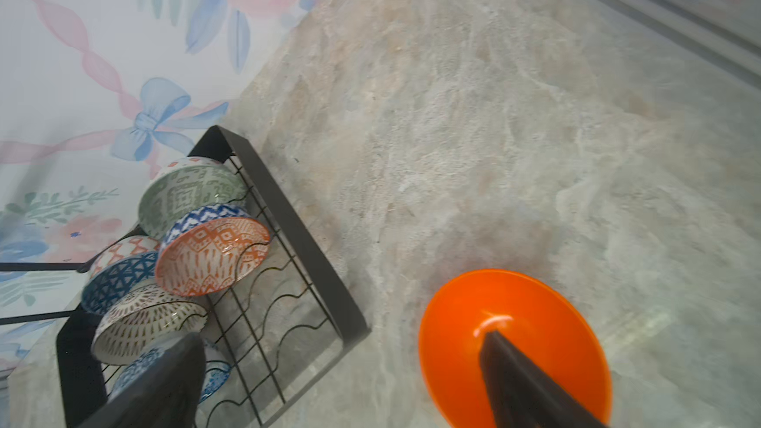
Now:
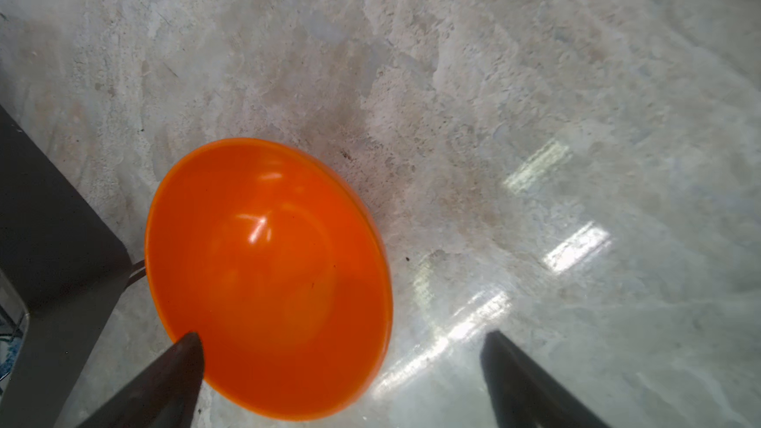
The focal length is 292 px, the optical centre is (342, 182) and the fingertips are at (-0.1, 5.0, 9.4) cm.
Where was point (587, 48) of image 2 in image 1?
[716, 257]
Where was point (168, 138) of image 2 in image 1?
[397, 250]
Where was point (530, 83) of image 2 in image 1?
[677, 270]
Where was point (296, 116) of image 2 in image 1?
[500, 256]
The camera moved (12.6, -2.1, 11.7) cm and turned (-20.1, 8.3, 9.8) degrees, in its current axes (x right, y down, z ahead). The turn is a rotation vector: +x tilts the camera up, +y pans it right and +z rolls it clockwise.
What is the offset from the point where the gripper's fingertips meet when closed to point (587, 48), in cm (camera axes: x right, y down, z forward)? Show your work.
Match in image 1: (716, 257)
Lens distortion: small, but non-square pixels can throw off triangulation
Depth ~ 11.6 cm
Right of the camera ~ 9.8 cm
Down from the camera ~ -5.0 cm
Offset = (right, down, depth) - fingertips = (9.8, -5.0, 11.6) - (-0.1, 5.0, 9.4) = (9.9, -10.0, 2.2) cm
Between the fingers? no
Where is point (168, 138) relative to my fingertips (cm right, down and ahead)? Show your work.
Match in image 1: (397, 250)
Lens distortion: small
Corrected for the turn = (397, 250) rotated by (20.1, -8.3, -9.8) degrees = (355, 140)
Parallax in x = 355 - 168 = 187 px
Pixels from centre = 355 - 342 = 13 px
Depth = (focal length * move right - pixels from centre * move ahead) / parallax = (292 * 12.6 - 13 * 11.7) / 187 = (3679.2 - 152.1) / 187 = 3527.1 / 187 = 18.9 cm
Right of the camera ~ -11.2 cm
Down from the camera ~ -2.7 cm
Offset = (right, down, depth) - fingertips = (-11.2, -2.7, 18.9) - (-0.1, 5.0, 9.4) = (-11.1, -7.7, 9.5) cm
Between the fingers? no
